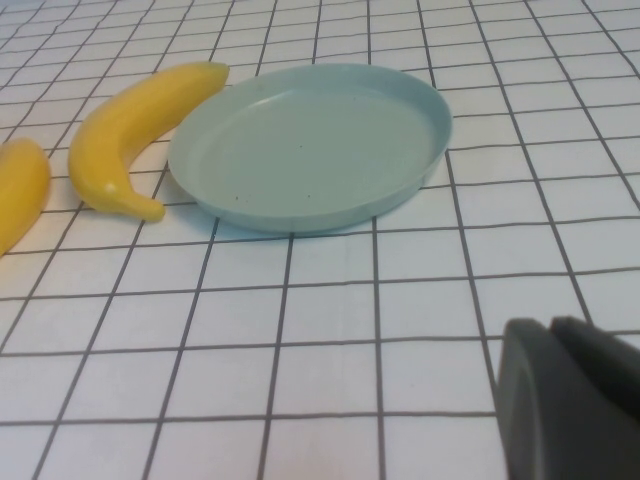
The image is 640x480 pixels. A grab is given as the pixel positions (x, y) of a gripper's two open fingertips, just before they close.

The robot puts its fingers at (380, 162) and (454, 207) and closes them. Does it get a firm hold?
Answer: Yes

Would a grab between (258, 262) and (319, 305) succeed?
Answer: No

